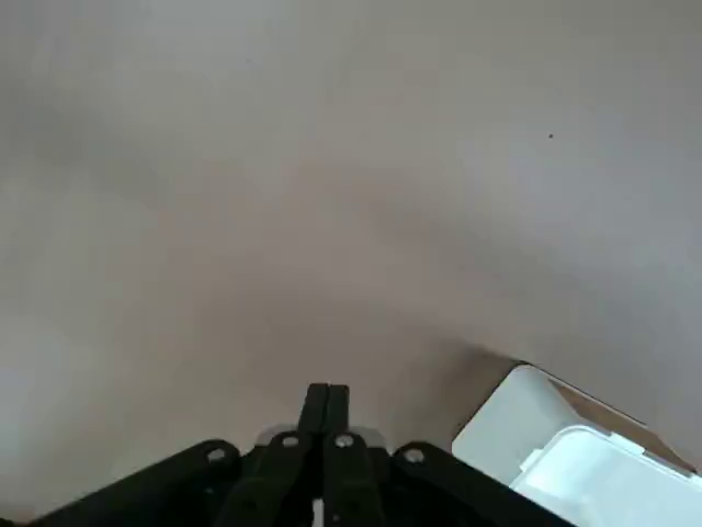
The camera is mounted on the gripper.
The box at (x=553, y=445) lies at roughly 0.336 meters from the camera.
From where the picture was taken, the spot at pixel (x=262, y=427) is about 0.449 meters away.
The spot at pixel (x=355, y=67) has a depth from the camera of 0.329 meters.
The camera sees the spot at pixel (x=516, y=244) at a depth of 0.389 meters.
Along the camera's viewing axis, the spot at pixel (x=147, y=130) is 0.338 meters out.
